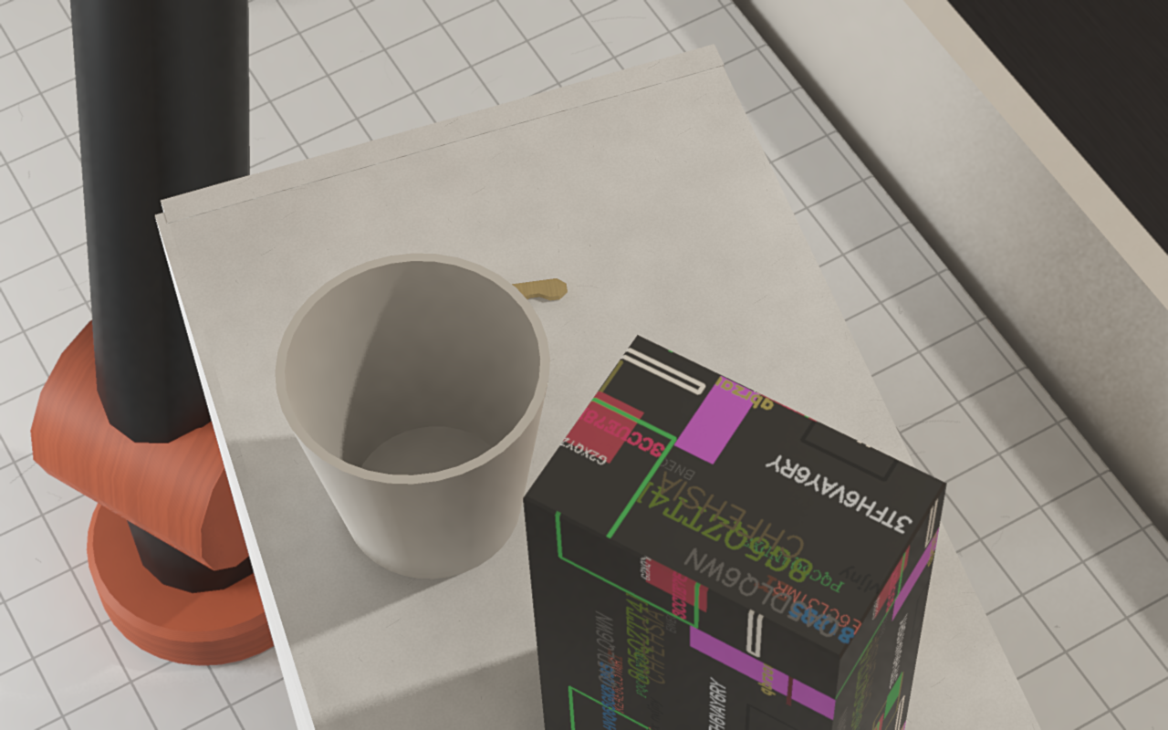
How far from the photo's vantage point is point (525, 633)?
2.769 ft

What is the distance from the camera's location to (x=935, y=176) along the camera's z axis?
4.897ft

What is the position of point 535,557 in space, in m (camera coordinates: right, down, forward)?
(-0.013, 0.052, 0.708)

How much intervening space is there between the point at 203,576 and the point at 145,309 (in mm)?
210

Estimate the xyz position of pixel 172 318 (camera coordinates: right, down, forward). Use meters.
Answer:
(-0.187, -0.021, 1.190)

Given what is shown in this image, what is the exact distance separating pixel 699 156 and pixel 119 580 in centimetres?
54.1

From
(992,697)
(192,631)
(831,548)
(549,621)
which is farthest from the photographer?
(192,631)

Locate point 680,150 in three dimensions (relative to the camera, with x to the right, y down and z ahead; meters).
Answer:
(0.035, -0.078, 0.949)

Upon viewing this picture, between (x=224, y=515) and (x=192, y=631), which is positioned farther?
(x=192, y=631)

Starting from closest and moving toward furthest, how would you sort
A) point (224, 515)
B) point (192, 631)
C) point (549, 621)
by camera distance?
point (549, 621) < point (224, 515) < point (192, 631)

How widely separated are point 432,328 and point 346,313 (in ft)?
0.103

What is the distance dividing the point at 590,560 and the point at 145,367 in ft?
1.856

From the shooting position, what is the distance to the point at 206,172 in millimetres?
1134

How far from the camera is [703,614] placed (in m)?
0.678

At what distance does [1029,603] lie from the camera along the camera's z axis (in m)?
1.385

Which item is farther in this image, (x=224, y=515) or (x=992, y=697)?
(x=224, y=515)

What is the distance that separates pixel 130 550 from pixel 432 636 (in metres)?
0.566

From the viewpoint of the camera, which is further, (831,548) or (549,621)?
(549,621)

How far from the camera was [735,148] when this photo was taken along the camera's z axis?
0.949 m

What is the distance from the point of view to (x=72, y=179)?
1.557 m

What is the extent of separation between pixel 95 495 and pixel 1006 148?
509 mm

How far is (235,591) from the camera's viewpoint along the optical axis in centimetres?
136.2

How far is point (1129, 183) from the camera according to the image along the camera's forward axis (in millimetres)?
2381
